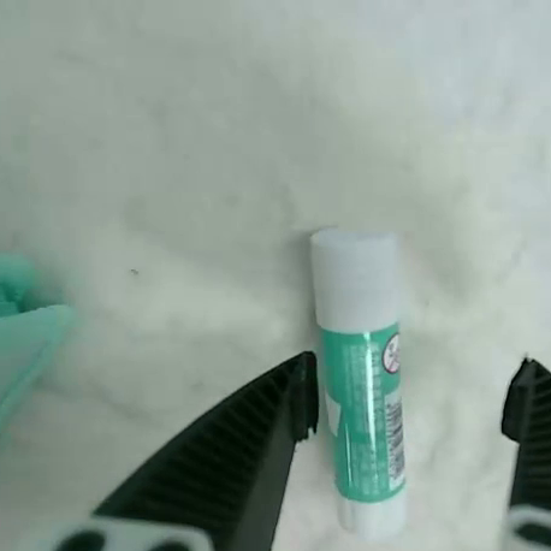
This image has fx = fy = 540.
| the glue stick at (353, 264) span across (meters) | 0.019 |
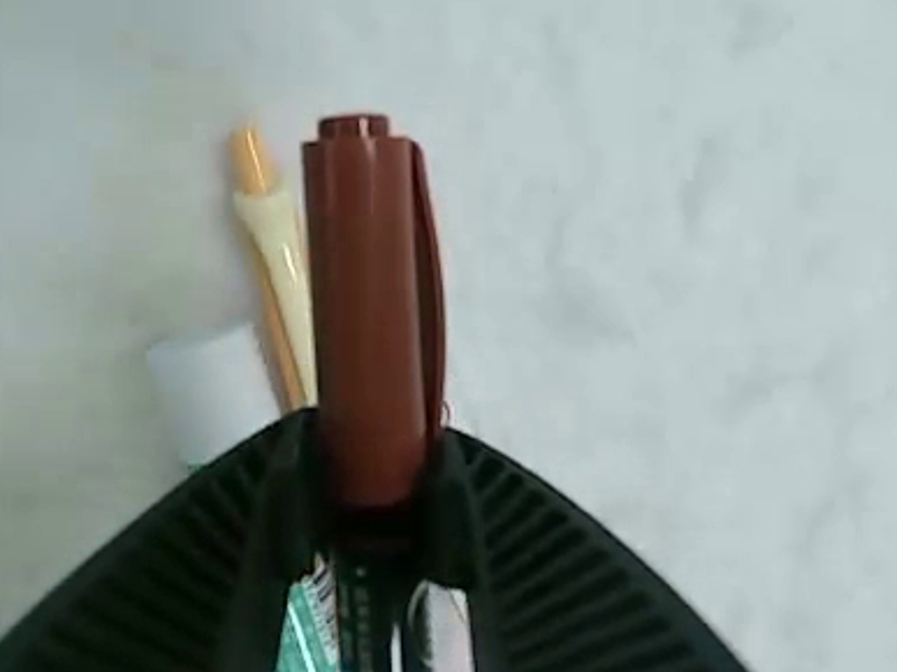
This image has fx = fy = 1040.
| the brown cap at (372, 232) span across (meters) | 0.017 |
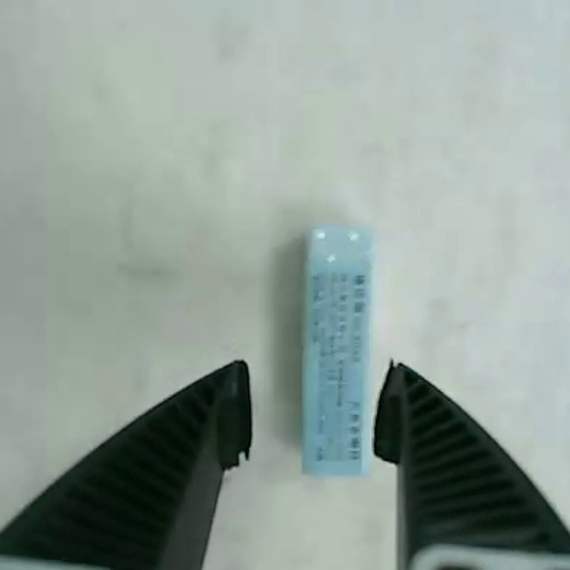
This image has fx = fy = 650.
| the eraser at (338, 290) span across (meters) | 0.016 |
